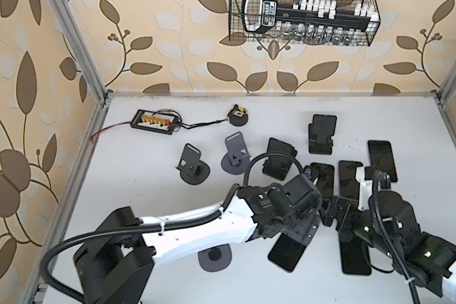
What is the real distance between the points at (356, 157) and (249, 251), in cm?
43.7
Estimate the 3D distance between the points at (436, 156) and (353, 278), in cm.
46.7
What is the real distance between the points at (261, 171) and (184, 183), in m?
0.22
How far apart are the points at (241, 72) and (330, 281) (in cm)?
68.9
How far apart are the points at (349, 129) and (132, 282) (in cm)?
87.0
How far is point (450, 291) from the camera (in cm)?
54.3
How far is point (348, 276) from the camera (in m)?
0.86
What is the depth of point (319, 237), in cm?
91.4
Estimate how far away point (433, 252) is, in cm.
58.2
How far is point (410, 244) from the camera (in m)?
0.61
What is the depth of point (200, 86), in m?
1.25
